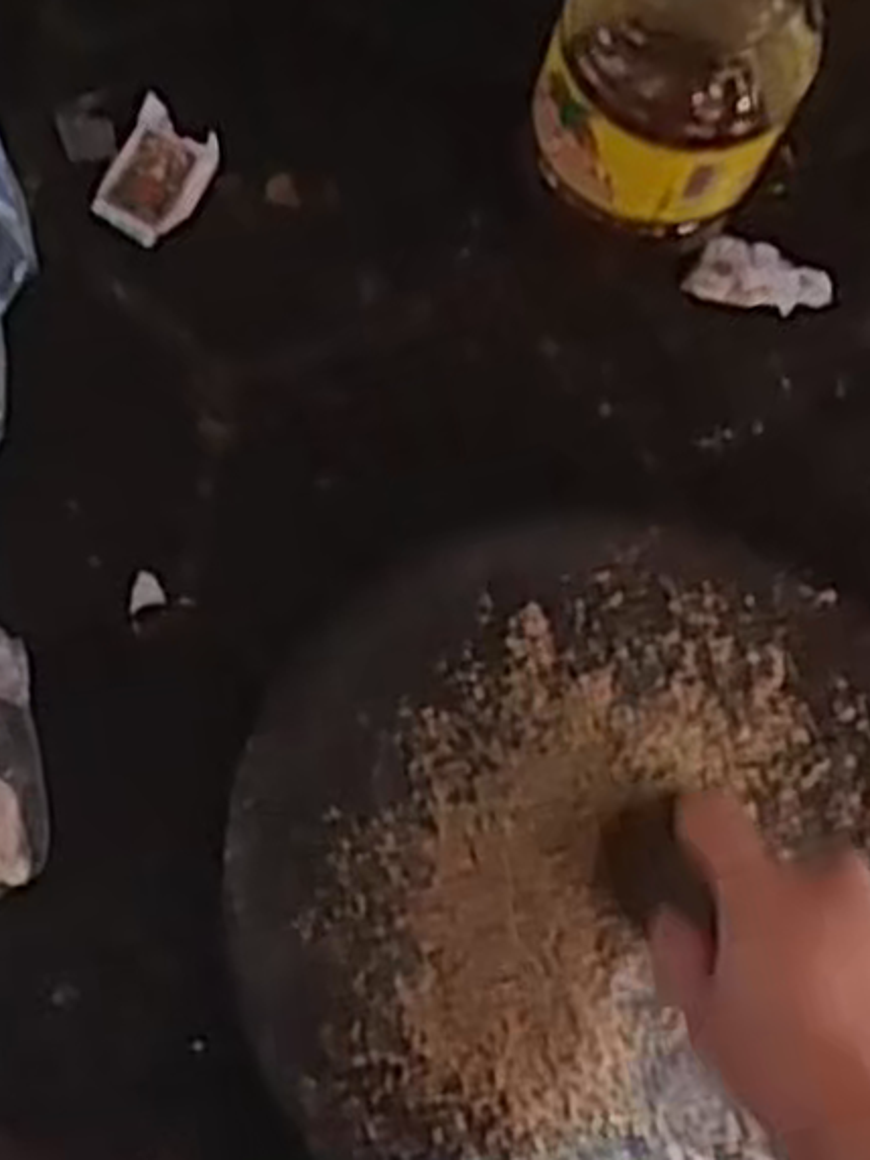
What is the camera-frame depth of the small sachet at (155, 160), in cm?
73.7
